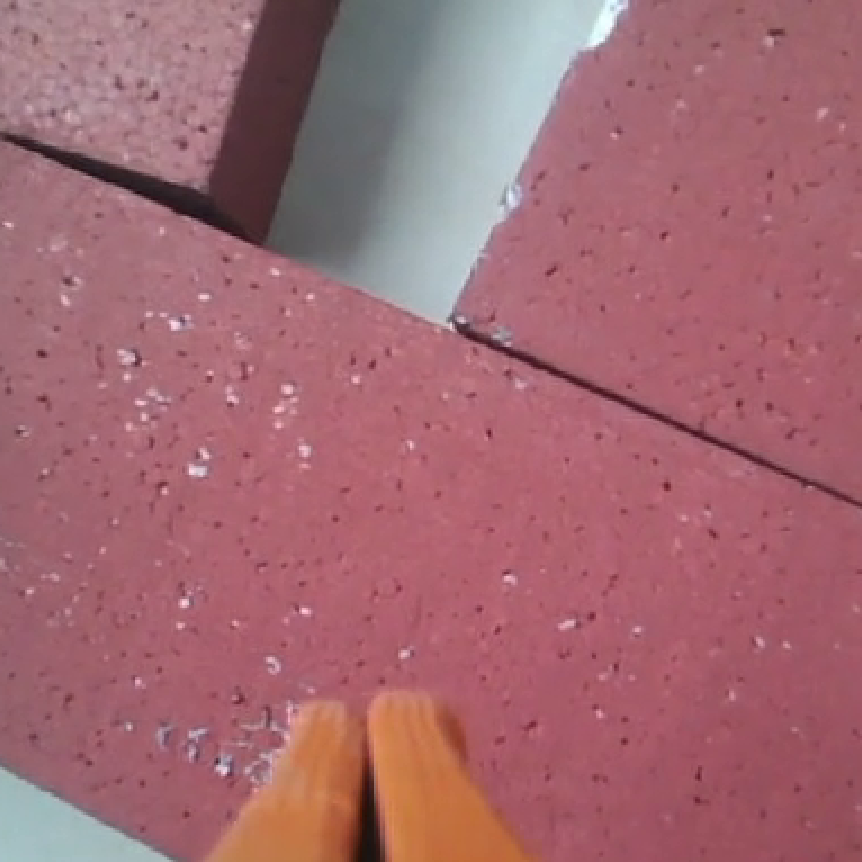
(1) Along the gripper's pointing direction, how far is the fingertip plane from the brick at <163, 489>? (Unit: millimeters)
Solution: 112
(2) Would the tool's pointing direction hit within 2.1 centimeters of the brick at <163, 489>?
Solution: No
